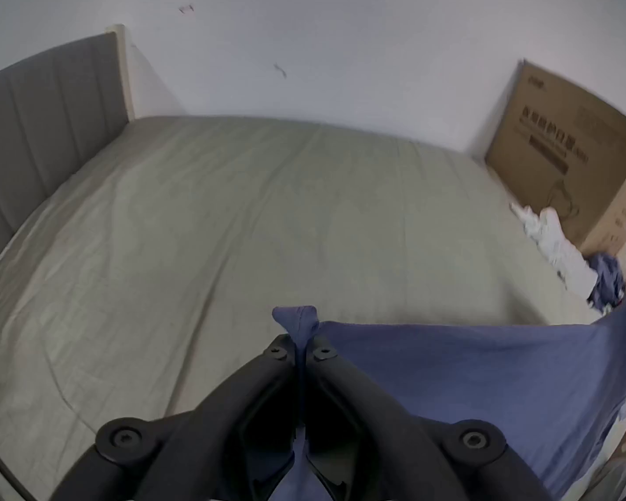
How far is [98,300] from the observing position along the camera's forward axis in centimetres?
26.7

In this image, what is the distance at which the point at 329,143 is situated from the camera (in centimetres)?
68.4

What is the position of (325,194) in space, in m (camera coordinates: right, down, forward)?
(0.026, -0.116, 0.507)

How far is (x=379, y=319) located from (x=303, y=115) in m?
0.747

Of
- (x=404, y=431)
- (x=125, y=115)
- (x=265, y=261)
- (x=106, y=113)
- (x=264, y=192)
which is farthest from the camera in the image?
(x=125, y=115)

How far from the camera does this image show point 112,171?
1.517 feet

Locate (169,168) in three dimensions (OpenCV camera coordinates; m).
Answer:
(-0.332, -0.185, 0.494)

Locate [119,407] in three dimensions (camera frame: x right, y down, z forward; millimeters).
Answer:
(-218, 188, 192)

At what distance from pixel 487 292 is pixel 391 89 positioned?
2.366 feet

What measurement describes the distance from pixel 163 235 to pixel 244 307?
19.4cm

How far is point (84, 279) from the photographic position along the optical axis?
0.280 m

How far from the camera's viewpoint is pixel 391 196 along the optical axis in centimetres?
54.3

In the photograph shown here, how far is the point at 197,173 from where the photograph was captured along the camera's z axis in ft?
1.622

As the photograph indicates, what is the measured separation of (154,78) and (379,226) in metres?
0.916

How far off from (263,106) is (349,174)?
45.2 cm

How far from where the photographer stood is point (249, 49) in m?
0.607

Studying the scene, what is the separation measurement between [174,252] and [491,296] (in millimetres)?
558

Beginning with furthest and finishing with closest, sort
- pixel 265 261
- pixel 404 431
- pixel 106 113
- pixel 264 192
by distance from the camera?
pixel 106 113, pixel 264 192, pixel 265 261, pixel 404 431

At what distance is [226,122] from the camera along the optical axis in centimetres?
70.9

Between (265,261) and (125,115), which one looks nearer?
(265,261)

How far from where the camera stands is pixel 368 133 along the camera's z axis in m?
0.794

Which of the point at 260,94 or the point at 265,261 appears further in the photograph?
the point at 260,94

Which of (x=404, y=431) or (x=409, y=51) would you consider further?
(x=409, y=51)
